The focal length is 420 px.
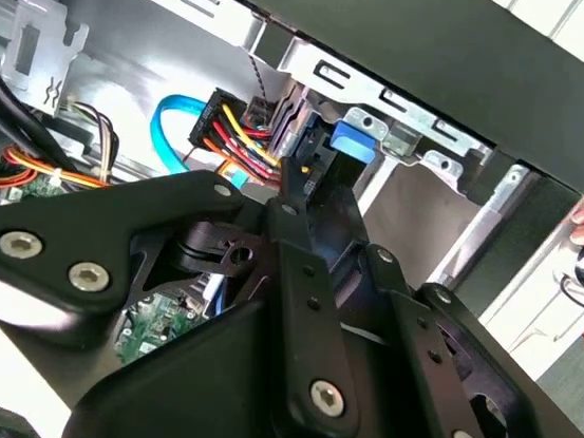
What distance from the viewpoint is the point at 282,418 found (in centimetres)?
6.1

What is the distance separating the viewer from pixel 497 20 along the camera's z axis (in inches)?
5.06

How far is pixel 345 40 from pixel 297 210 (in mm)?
55

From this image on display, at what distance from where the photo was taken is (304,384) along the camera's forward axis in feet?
0.211

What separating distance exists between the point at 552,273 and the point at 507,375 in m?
0.337

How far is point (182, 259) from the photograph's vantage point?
10.6 cm

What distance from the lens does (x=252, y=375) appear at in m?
0.070

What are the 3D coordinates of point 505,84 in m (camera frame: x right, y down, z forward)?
(0.069, -0.044, 0.137)

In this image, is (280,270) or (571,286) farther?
(571,286)

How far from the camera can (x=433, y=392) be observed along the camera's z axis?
7.5 centimetres

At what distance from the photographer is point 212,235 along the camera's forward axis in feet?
0.347

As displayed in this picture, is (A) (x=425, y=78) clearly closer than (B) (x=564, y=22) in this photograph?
Yes

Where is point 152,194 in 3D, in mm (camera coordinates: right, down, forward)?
(-32, -6, 95)

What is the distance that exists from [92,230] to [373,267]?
7.3cm

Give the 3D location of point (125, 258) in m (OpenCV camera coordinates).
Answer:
(-0.030, 0.007, 0.075)

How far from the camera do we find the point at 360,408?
0.074 meters

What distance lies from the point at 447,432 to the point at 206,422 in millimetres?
39

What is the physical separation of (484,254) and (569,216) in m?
0.251

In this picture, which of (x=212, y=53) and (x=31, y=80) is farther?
(x=212, y=53)

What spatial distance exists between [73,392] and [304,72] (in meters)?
0.111

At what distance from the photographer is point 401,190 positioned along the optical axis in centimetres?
28.2

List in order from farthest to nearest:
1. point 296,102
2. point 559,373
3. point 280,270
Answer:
point 559,373
point 296,102
point 280,270

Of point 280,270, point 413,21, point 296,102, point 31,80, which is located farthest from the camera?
point 31,80
